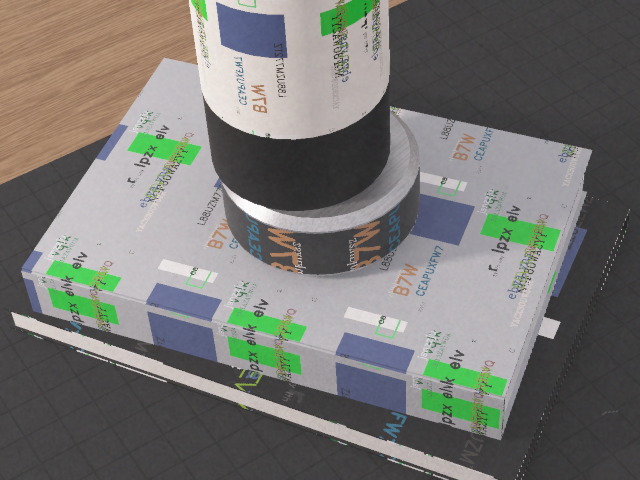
The spot at (411, 123) sits 26 inches from the camera.
Judging by eye, the book located at (329, 332) is 23 inches from the camera.
The distance from the camera to the spot at (95, 321) is 25 inches.
Seen from the camera, the spot at (439, 126) lies at a depth of 26 inches.
Relative to the camera, the spot at (146, 294) sits at a depth of 24 inches.
As the crow flies, the book located at (329, 332) to the spot at (411, 123) is 5 inches.
The distance separating the spot at (146, 294) and the spot at (378, 378) is roughly 4 inches.
Of the spot at (39, 25) and the spot at (378, 378), the more remote from the camera is the spot at (39, 25).
